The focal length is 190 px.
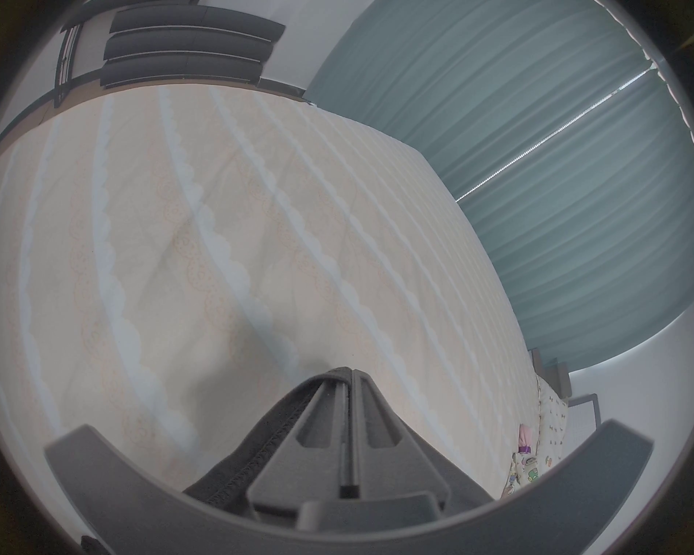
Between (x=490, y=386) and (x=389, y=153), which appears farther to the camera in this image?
(x=389, y=153)

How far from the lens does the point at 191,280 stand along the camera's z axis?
0.10 metres

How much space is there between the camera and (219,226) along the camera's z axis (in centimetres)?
12.1

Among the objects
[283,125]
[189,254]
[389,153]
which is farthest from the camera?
[389,153]

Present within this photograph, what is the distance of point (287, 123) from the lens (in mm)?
234

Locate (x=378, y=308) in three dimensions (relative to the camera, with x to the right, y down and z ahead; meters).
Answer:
(0.031, 0.031, 0.184)

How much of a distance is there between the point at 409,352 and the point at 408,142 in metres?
1.44

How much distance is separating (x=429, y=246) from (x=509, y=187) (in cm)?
108.4

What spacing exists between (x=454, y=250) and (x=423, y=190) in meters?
0.20

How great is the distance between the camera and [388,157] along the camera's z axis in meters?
0.44

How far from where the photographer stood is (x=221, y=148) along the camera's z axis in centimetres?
14.7

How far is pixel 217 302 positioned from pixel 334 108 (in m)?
1.94

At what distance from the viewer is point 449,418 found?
0.18 m

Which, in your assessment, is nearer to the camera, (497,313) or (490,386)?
(490,386)

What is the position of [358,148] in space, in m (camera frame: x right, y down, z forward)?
(0.024, -0.262, 0.339)

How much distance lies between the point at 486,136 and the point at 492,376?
1271 mm

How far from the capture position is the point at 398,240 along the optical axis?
0.27m

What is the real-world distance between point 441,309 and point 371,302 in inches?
5.66

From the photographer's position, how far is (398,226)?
0.28m

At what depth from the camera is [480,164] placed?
89.0 centimetres

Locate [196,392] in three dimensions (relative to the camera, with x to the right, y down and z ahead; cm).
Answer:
(-8.2, 6.3, 7.6)

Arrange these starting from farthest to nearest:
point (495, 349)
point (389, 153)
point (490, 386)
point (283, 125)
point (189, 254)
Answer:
point (389, 153), point (495, 349), point (490, 386), point (283, 125), point (189, 254)

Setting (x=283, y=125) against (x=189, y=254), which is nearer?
(x=189, y=254)
